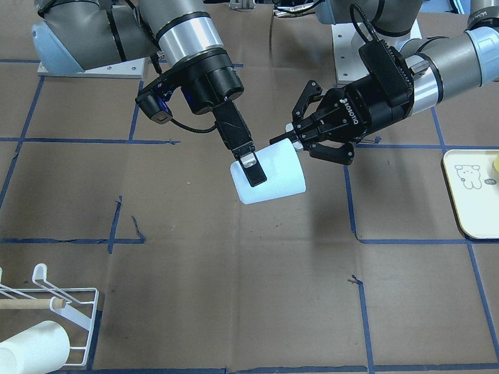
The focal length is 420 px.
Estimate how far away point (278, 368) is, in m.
0.739
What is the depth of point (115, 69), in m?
1.052
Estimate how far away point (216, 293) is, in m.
0.800
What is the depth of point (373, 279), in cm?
83.1
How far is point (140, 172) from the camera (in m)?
0.922
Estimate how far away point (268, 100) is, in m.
1.040
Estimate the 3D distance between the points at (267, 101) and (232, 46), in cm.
20.4
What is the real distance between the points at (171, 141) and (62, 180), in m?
0.243
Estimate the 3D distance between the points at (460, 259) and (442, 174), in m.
0.198
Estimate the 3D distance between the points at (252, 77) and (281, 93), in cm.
9.4
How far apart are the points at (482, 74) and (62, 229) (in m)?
0.796
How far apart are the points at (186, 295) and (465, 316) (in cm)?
52.9
